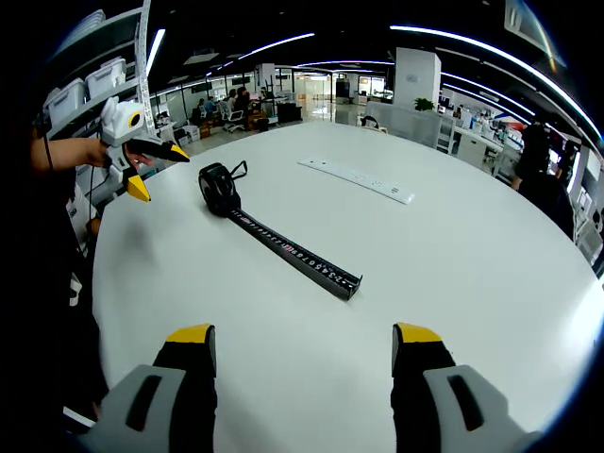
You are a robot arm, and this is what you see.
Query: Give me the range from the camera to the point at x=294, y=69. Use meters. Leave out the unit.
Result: 4.688
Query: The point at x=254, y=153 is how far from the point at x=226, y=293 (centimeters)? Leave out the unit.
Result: 50.8
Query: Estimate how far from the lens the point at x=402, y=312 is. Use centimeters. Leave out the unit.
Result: 19.2
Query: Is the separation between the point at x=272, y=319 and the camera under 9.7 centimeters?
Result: no
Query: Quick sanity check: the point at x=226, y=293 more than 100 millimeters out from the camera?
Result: yes
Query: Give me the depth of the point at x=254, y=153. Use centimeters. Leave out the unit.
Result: 59.8
